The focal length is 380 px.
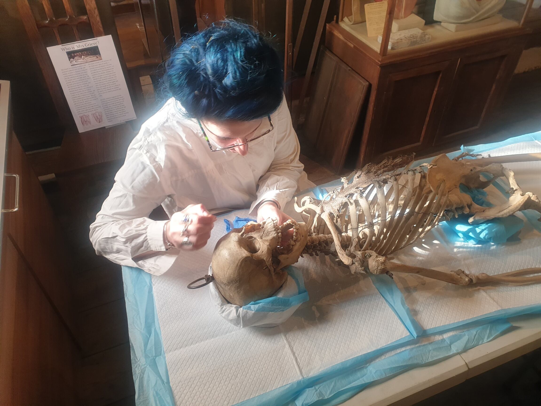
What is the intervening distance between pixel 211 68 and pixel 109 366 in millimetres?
1260

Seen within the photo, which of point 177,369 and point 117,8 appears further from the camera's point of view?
point 117,8

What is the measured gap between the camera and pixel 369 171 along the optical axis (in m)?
1.22

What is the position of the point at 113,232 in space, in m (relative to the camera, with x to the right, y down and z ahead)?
(-0.45, 0.08, 1.09)

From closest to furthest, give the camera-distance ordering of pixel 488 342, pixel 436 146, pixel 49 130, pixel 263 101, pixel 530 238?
pixel 263 101 → pixel 488 342 → pixel 530 238 → pixel 49 130 → pixel 436 146

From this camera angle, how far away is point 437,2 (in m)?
1.93

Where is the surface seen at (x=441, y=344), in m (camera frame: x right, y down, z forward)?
(0.49, 0.40, 1.08)

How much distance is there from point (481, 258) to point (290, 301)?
0.72 metres

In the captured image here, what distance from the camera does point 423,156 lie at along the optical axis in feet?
8.13

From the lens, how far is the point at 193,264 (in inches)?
49.9

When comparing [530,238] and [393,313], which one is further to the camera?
[530,238]

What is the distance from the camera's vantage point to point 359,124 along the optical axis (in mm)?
2185

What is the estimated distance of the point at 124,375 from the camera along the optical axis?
1490 millimetres

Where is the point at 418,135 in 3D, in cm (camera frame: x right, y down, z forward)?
(91, -41, 234)

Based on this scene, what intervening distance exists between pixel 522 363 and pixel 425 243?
0.67 m

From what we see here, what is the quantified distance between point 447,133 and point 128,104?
1.91 m

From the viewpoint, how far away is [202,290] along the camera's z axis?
120 cm

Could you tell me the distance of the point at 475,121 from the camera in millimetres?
2464

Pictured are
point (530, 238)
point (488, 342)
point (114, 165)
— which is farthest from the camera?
point (114, 165)

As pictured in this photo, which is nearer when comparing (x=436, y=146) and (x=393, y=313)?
(x=393, y=313)

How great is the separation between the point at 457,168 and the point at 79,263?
68.1 inches

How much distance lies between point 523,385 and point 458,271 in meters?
0.67

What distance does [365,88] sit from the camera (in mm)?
1990
